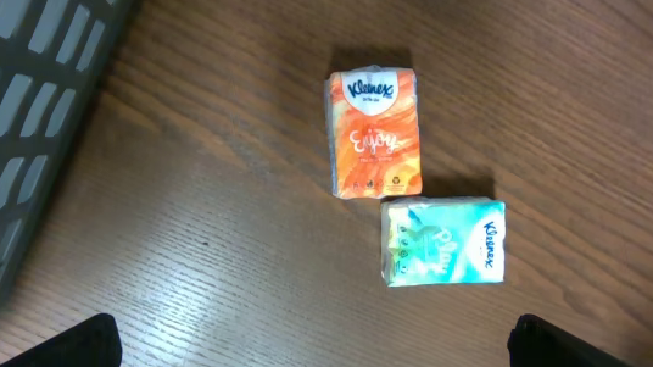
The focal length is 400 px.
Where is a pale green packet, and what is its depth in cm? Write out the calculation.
Pixel: (442, 233)
Edge pixels: (383, 242), (502, 242)
Apparent size = 502 - 383 = 119 px
Physical size ~ 7.3 cm
Depth = focal length * physical size / apparent size = 400 * 7.3 / 119 = 24.5 cm
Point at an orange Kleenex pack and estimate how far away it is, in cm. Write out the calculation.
Pixel: (372, 93)
Edge pixels: (369, 67), (376, 198)
Apparent size = sqrt((376 - 369)**2 + (198 - 67)**2) = 131 px
Physical size ~ 7.6 cm
Depth = focal length * physical size / apparent size = 400 * 7.6 / 131 = 23.2 cm
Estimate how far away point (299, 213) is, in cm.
26.1
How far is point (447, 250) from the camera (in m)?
0.236
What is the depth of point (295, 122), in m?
0.255
